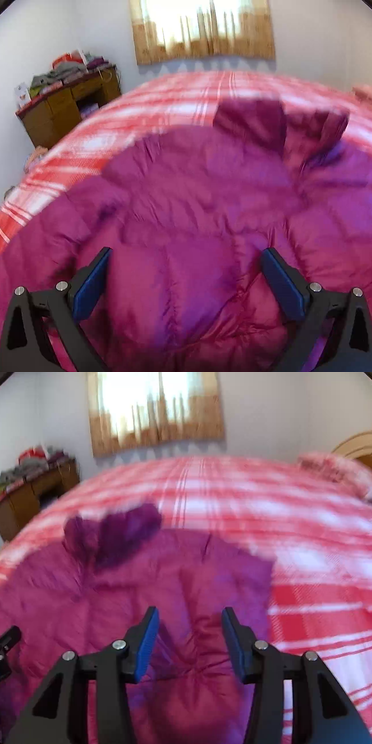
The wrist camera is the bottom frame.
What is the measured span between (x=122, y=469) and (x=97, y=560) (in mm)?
965

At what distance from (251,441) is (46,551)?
2020 millimetres

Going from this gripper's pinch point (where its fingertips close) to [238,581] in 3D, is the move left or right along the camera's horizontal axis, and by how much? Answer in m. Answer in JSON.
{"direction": "right", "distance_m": 0.047}

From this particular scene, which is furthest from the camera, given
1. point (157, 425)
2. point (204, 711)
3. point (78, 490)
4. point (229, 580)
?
point (157, 425)

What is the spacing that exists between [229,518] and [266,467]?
2.082 ft

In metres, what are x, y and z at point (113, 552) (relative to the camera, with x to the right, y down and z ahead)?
(-0.091, -0.007, 0.206)

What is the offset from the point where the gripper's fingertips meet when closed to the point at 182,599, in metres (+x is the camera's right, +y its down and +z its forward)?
(-0.006, -0.006, 0.027)

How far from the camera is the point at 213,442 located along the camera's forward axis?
1579 mm

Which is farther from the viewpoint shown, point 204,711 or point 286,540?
point 286,540

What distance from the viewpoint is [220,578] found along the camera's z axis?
16.2cm

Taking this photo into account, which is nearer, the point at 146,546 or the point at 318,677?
the point at 318,677

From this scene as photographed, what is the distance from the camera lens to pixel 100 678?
48 mm

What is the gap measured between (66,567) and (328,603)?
351 mm

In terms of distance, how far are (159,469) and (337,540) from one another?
74.4cm

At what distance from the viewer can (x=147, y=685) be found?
0.335 ft

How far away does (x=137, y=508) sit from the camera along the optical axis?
209 millimetres

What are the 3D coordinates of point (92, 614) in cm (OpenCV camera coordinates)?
(-9.2, 5.4, 14.8)

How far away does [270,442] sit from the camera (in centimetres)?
146.3

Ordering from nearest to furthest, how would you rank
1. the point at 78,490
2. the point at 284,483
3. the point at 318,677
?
1. the point at 318,677
2. the point at 284,483
3. the point at 78,490

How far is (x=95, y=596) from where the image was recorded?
169 mm

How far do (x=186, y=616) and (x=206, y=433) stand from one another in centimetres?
190.7

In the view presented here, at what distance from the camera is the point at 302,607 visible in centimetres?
15.9

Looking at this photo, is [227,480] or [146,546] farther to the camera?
[227,480]

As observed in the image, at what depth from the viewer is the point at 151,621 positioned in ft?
0.313

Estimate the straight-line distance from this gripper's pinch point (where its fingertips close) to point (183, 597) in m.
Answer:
0.030

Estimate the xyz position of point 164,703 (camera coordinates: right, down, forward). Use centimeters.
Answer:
(-1.5, 10.0, 9.0)

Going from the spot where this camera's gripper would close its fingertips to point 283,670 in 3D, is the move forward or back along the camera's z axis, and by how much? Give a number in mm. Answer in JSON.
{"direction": "back", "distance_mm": 71}
